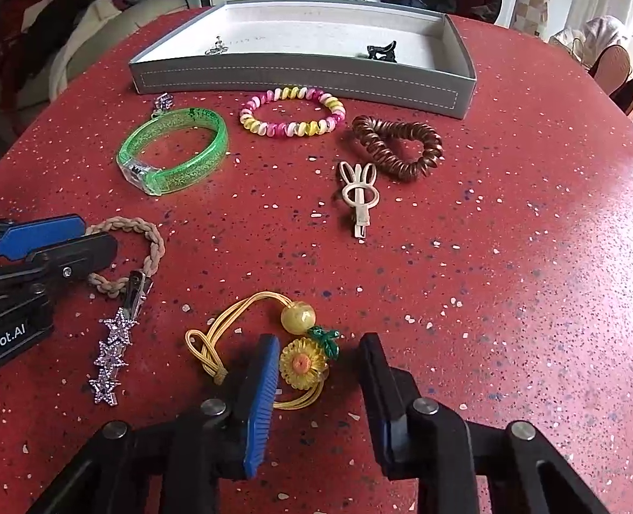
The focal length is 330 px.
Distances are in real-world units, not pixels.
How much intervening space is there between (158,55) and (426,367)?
1.144 feet

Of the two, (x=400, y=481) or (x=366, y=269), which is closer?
(x=400, y=481)

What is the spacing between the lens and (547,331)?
129mm

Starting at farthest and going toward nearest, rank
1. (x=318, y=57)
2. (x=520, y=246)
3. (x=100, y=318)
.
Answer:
(x=318, y=57)
(x=520, y=246)
(x=100, y=318)

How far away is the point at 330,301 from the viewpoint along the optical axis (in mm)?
141

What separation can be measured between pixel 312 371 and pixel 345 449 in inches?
1.29

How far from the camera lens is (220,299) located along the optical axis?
5.60 inches

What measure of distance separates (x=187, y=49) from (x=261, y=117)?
193 mm

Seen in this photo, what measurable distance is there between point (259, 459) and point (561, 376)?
5.38 inches

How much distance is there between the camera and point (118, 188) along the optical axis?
18.5 cm

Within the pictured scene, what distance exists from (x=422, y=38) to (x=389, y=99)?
0.191 meters

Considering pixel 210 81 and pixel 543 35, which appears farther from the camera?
pixel 543 35

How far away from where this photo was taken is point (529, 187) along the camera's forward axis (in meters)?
0.182

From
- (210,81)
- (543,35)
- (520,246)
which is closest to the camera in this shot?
(520,246)

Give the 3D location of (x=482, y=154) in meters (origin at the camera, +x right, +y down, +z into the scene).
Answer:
(0.113, -0.070, 0.198)

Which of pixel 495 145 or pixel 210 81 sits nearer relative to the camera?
pixel 495 145

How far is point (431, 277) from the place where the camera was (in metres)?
0.147

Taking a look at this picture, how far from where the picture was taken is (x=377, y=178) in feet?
0.600

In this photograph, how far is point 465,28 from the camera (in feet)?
1.231

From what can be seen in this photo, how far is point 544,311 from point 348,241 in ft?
0.350

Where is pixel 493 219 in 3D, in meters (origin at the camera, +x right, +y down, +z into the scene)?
(0.099, -0.022, 0.166)

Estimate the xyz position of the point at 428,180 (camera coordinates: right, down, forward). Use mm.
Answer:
(65, -45, 182)

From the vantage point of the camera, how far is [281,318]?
127mm
